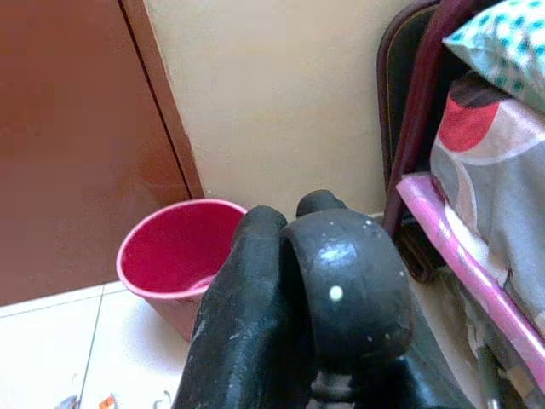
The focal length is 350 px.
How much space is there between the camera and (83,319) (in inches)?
37.58

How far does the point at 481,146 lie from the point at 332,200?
1.757 feet

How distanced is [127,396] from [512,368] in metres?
0.774

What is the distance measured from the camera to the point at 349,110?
2.539 feet

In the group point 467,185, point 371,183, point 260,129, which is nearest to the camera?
point 467,185

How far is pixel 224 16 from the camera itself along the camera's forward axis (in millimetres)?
609

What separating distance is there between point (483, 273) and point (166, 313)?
58.9cm

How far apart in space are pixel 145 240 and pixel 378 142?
0.594 metres

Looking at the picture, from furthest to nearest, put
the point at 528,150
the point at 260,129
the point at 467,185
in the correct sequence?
the point at 260,129 > the point at 467,185 > the point at 528,150

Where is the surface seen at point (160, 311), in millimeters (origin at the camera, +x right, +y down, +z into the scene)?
(-230, 231, 725)

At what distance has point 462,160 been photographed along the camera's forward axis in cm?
57.6

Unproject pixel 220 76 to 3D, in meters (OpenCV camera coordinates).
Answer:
(-0.100, -0.238, 0.680)

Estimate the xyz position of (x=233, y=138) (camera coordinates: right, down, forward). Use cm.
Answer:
(-8.5, -13.4, 77.9)

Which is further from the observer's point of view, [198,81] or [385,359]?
[198,81]

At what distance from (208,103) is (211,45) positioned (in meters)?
0.115

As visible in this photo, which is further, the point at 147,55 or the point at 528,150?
the point at 147,55

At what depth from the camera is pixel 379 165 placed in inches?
35.33

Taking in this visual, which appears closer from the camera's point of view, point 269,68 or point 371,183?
point 269,68

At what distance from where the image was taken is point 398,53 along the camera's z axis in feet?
2.110

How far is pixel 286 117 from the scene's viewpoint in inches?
30.06

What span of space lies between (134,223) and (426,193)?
687 mm

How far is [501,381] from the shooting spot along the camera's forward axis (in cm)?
66.0

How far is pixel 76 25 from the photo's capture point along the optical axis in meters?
0.578
